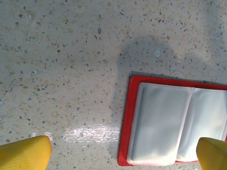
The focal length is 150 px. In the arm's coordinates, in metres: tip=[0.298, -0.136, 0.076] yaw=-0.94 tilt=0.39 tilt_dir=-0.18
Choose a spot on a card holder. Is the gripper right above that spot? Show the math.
Card holder: at (163, 121)
Going straight down, the gripper lands at: (105, 110)
Error right in the picture ~ 0.062 m
Error up in the picture ~ -0.014 m
Picture right, in the arm's axes = (cos(yaw), sin(yaw)) = (cos(-0.94), sin(-0.94)) = (0.590, -0.808)
Picture up, in the arm's axes = (-sin(yaw), cos(yaw)) = (0.808, 0.590)
Move = error right * picture right + error up * picture up = 0.062 * (0.590, -0.808) + (-0.014) * (0.808, 0.590) = (0.025, -0.058) m
Goal = tip + move = (0.298, -0.136) + (0.025, -0.058) = (0.323, -0.194) m
Distance to move = sqrt(0.025**2 + (-0.058)**2) = 0.063 m
Lined up (within 0.02 m)? 0.063 >= 0.02, so no
